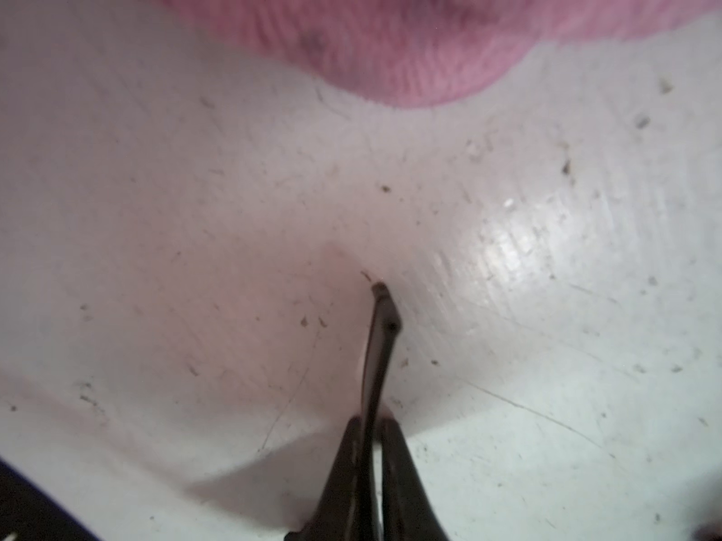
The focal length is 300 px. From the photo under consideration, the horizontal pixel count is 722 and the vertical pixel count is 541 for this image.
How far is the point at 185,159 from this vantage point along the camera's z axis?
64 millimetres

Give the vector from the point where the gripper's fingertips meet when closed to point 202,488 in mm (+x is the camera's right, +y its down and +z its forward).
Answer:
(-59, 23, 14)

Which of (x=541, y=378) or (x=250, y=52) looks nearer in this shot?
(x=250, y=52)

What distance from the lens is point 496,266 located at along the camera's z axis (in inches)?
2.76

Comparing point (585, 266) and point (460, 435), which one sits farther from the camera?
point (460, 435)

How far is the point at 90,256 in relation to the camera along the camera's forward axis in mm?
75

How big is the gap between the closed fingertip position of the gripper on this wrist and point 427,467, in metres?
0.023

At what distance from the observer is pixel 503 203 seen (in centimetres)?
6.4

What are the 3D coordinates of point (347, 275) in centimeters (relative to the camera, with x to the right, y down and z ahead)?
(-0.3, 0.1, 7.4)

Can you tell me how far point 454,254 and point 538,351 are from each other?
0.119 feet

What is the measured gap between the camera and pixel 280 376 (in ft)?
0.287

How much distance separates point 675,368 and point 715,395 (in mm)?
17

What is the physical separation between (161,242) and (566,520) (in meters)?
0.156

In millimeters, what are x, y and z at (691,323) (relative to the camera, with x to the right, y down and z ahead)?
(82, 12, 73)

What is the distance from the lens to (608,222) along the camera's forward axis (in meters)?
0.064

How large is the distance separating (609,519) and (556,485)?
1.13 inches

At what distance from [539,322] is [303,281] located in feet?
0.198

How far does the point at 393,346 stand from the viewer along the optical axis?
0.267 ft

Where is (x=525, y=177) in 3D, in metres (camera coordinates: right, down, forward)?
(0.034, -0.018, 0.061)

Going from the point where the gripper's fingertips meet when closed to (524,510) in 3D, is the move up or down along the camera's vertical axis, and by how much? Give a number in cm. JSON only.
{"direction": "down", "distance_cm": 3.1}

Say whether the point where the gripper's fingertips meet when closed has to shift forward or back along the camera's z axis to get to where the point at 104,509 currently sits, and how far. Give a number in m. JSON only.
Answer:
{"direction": "forward", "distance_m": 0.022}

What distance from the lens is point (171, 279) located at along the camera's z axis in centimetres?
7.7

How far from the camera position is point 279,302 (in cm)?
7.8

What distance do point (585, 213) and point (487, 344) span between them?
37mm
